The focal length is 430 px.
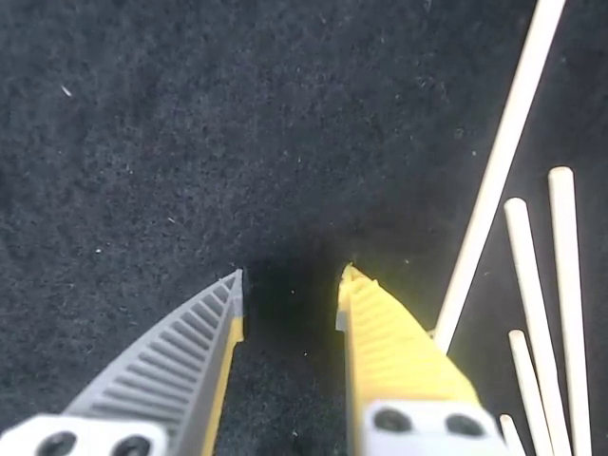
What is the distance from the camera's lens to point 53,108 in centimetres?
11.4

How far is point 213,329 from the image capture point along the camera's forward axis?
10.3 centimetres

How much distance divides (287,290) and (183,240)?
34 mm

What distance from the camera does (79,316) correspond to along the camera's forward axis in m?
0.132

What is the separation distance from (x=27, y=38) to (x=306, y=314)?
107mm

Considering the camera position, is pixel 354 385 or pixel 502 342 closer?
pixel 354 385

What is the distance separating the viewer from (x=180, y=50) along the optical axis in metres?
0.111

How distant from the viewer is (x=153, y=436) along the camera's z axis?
7.1 cm

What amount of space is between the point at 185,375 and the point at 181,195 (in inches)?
2.07

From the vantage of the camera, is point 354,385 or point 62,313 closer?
point 354,385

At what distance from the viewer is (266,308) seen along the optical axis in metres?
0.134

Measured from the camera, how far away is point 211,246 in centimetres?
12.7

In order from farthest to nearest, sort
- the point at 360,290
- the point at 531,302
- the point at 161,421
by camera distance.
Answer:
the point at 531,302 → the point at 360,290 → the point at 161,421

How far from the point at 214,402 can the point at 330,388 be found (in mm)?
60

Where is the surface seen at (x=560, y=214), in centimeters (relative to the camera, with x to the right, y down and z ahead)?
(7.8, -0.2, 12.7)

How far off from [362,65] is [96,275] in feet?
0.317

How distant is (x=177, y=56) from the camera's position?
0.111m

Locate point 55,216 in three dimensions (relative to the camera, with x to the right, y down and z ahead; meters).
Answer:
(-0.067, -0.002, 0.123)

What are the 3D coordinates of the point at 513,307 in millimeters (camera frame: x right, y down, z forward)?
(69, 27, 137)

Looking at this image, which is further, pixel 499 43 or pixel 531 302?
pixel 531 302

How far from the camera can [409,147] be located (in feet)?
0.395

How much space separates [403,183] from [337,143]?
0.073 ft

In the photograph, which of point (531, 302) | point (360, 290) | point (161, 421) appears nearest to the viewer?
point (161, 421)
